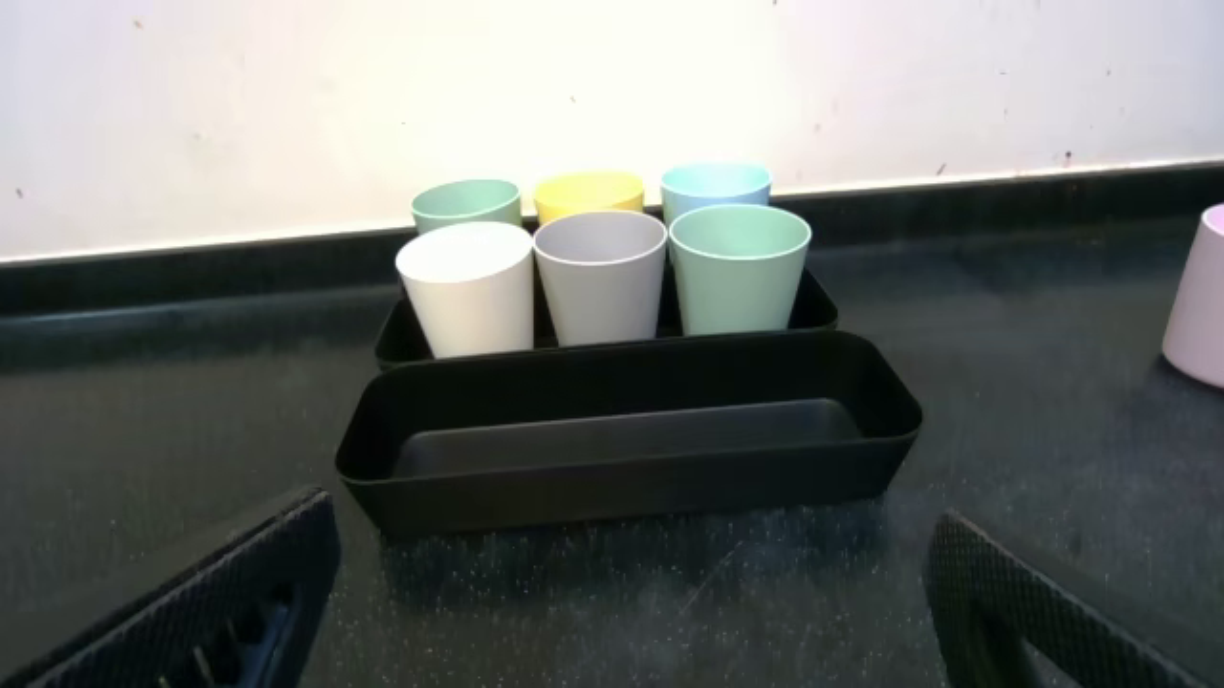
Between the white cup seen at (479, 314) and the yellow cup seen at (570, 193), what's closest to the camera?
The white cup
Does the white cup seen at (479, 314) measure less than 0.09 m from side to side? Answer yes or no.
Yes
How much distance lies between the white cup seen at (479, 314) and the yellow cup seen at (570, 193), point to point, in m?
0.12 m
